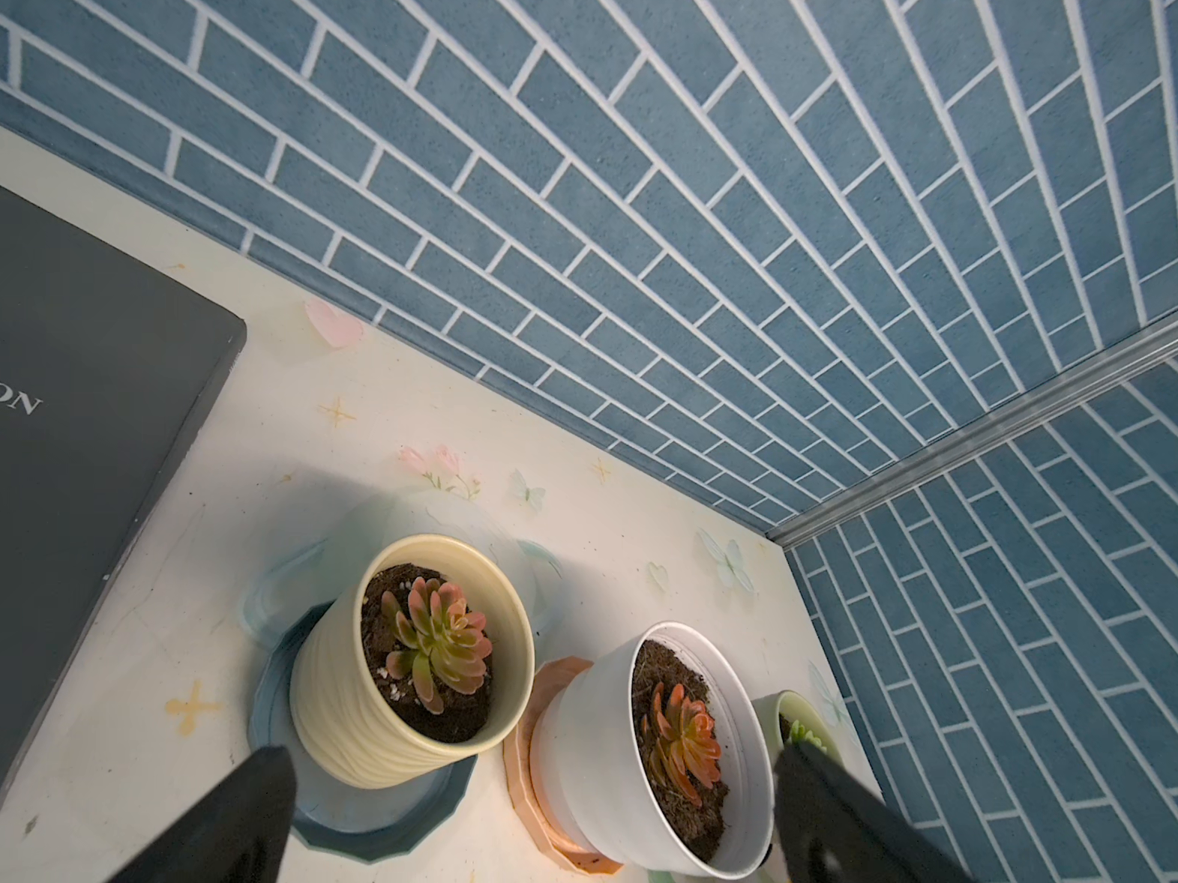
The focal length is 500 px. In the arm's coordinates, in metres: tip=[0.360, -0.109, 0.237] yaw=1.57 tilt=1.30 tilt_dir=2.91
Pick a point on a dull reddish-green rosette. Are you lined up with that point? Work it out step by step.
Dull reddish-green rosette: at (432, 643)
Going straight down, the gripper lands at: (208, 869)
Offset right in the image ≈ 0.047 m
Offset up in the image ≈ 0.081 m
Image right, in the arm's axes = (cos(yaw), sin(yaw)) = (cos(1.57), sin(1.57)) = (0.001, 1.000)
Image up, in the arm's axes = (-sin(yaw), cos(yaw)) = (-1.000, 0.001)
Move = offset right · image right + offset up · image up = 0.047 · (0.001, 1.000) + 0.081 · (-1.000, 0.001) = (-0.081, 0.047) m
New position = tip + move = (0.360, -0.109) + (-0.081, 0.047) = (0.279, -0.062) m
Length of the move = √((-0.081)² + 0.047²) = 0.094 m
Lined up (within 0.02 m)? 0.094 ≥ 0.02, so no
